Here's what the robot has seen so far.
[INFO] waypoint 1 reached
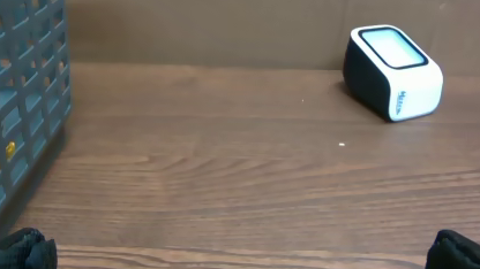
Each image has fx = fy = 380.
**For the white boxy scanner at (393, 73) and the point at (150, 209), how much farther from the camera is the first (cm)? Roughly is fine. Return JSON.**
{"value_cm": 12}

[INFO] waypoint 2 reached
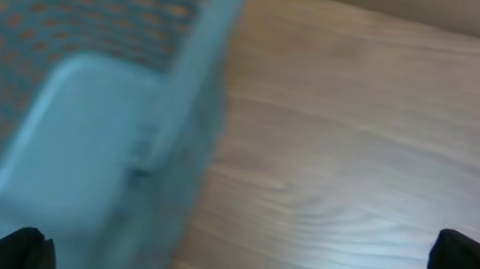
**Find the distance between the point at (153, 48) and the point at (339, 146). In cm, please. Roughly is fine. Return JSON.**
{"value_cm": 24}

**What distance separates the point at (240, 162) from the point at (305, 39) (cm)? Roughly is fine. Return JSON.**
{"value_cm": 18}

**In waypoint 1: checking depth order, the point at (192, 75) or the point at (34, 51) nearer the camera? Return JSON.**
{"value": "point at (34, 51)"}

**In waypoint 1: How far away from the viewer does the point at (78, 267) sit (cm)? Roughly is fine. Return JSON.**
{"value_cm": 28}

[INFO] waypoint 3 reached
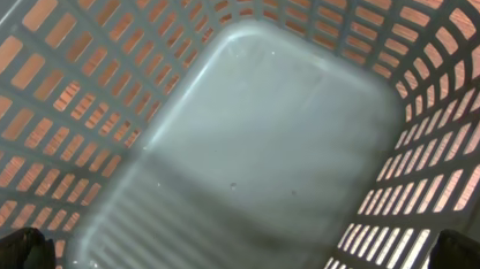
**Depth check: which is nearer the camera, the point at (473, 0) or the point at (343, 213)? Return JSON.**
{"value": "point at (473, 0)"}

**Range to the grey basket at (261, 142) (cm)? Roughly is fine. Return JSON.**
{"value_cm": 41}

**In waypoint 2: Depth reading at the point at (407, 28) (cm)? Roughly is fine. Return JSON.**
{"value_cm": 48}

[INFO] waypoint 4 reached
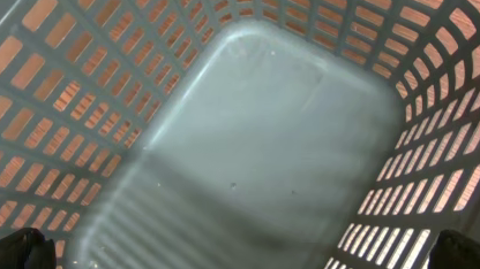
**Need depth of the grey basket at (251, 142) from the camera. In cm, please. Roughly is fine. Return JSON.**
{"value_cm": 41}

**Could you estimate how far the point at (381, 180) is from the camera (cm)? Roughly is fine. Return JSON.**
{"value_cm": 36}

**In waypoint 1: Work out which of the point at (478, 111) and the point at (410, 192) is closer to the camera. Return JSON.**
{"value": "point at (410, 192)"}

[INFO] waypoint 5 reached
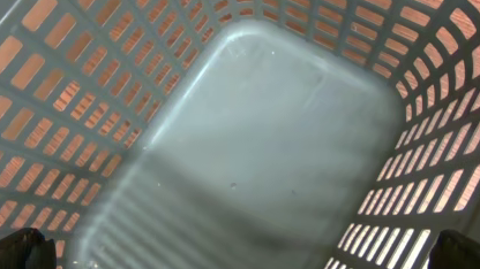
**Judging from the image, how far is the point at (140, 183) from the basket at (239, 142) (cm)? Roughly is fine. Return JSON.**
{"value_cm": 10}

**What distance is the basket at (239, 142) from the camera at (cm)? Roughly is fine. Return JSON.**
{"value_cm": 36}

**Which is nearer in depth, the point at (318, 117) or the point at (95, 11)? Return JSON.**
{"value": "point at (95, 11)"}

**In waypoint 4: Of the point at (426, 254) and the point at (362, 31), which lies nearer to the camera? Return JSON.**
{"value": "point at (426, 254)"}

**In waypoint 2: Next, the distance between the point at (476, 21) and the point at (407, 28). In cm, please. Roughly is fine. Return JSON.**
{"value_cm": 8}

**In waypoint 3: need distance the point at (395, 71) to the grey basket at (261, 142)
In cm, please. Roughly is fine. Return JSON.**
{"value_cm": 15}

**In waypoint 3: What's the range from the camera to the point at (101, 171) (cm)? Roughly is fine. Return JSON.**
{"value_cm": 38}

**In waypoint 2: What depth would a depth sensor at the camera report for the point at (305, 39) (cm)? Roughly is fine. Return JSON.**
{"value_cm": 49}

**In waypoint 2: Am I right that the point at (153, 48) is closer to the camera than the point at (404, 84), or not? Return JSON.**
{"value": true}

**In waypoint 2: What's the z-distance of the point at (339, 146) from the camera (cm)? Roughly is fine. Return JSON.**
{"value_cm": 44}

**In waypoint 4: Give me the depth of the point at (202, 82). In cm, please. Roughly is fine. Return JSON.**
{"value_cm": 44}

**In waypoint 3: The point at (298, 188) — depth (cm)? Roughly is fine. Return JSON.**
{"value_cm": 39}

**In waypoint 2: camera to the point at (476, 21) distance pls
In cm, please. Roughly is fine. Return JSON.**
{"value_cm": 46}

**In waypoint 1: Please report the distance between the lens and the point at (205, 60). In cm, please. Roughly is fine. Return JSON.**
{"value_cm": 62}

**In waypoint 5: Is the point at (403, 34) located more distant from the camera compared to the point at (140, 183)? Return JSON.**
{"value": false}

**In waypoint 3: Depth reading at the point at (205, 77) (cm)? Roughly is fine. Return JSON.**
{"value_cm": 44}

